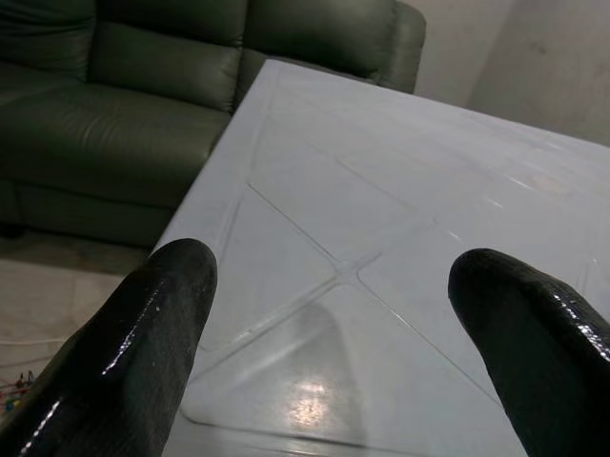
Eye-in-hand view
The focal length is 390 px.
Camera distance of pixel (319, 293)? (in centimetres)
19.4
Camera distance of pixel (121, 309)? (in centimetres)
6.5
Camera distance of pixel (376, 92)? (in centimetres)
72.9
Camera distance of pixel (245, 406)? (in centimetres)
13.0
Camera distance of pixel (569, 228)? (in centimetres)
37.8
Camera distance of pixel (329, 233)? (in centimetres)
24.6
